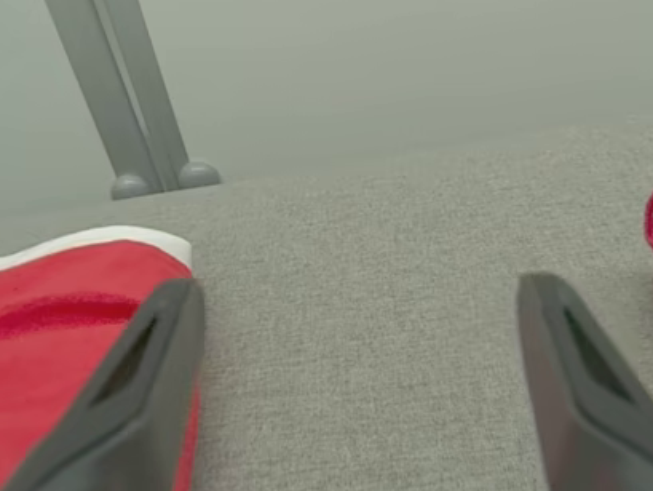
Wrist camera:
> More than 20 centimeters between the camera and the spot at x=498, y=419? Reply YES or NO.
YES
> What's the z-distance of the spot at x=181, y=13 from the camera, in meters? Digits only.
0.690
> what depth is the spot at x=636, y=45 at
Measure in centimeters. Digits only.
70.5
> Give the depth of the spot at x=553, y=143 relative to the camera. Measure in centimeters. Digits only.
43.2
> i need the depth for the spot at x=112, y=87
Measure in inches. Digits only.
28.8
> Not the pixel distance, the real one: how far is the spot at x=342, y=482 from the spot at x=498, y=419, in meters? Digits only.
0.056
